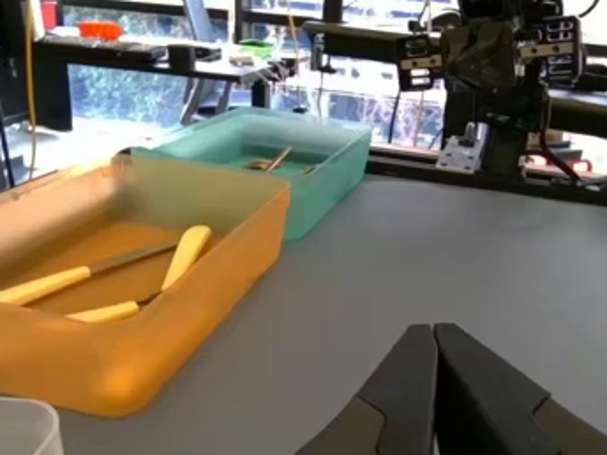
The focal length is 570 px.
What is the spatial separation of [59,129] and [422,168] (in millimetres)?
3473

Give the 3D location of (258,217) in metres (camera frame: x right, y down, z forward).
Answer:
(-0.032, -0.007, 0.432)

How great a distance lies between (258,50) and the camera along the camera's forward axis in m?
2.50

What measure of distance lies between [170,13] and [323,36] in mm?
2480

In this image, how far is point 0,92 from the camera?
2724 millimetres

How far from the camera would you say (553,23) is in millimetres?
517

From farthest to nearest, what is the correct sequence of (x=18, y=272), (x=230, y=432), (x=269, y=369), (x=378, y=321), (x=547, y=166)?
1. (x=547, y=166)
2. (x=18, y=272)
3. (x=378, y=321)
4. (x=269, y=369)
5. (x=230, y=432)

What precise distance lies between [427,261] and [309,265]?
0.352 ft

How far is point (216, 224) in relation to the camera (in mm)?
530

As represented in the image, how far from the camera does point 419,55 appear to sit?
57.5 cm

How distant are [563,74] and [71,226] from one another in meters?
0.47

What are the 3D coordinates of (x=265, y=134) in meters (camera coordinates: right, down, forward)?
(-0.047, -0.122, 0.773)

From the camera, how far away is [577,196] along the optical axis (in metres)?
0.67

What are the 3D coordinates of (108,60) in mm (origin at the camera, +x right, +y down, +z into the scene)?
(-693, -600, 2182)

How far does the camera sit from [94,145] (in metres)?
3.51

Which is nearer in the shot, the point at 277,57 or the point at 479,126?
the point at 479,126

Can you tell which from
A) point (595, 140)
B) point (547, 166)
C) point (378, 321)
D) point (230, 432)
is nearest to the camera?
point (230, 432)

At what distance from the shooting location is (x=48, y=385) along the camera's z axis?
32.2 centimetres

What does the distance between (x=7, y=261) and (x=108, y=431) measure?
0.661 ft

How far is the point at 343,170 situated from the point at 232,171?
0.512 feet

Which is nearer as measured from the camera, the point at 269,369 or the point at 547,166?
the point at 269,369

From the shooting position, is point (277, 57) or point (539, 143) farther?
point (277, 57)

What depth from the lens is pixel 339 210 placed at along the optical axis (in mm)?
616
